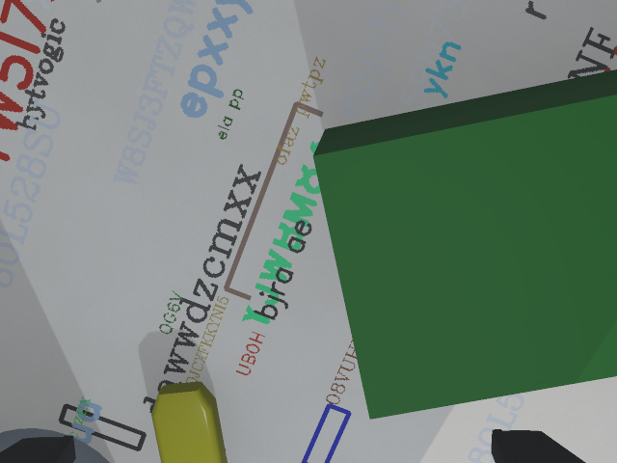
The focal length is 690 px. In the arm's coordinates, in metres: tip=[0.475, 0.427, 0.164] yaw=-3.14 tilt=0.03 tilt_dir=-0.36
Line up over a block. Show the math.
Block: at (547, 232)
Where the gripper would land: (312, 293)
Error right in the image: about 0.051 m
Error up in the image: about 0.031 m
Image right, in the arm's axes = (cos(yaw), sin(yaw)) = (cos(-3.14), sin(-3.14)) = (-1.000, -0.002)
Image up, in the arm's axes = (-sin(yaw), cos(yaw)) = (0.002, -1.000)
Move = error right * image right + error up * image up = 0.051 * (-1.000, -0.002) + 0.031 * (0.002, -1.000) = (-0.051, -0.031) m
Target = tip + move = (0.475, 0.427) + (-0.051, -0.031) = (0.424, 0.396) m
Length of the move = sqrt((-0.051)^2 + (-0.031)^2) = 0.060 m
Already lined up (within 0.02 m)? 0.060 >= 0.02, so no
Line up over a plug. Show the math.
Plug: at (188, 424)
Where the gripper would land: (312, 293)
Error right in the image: about -0.035 m
Error up in the image: about -0.036 m
Image right, in the arm's axes = (cos(yaw), sin(yaw)) = (cos(-3.14), sin(-3.14)) = (-1.000, -0.002)
Image up, in the arm's axes = (-sin(yaw), cos(yaw)) = (0.002, -1.000)
Move = error right * image right + error up * image up = -0.035 * (-1.000, -0.002) + (-0.036) * (0.002, -1.000) = (0.035, 0.036) m
Target = tip + move = (0.475, 0.427) + (0.035, 0.036) = (0.510, 0.463) m
Length of the move = sqrt(0.035^2 + 0.036^2) = 0.050 m
Already lined up (within 0.02 m)? 0.050 >= 0.02, so no
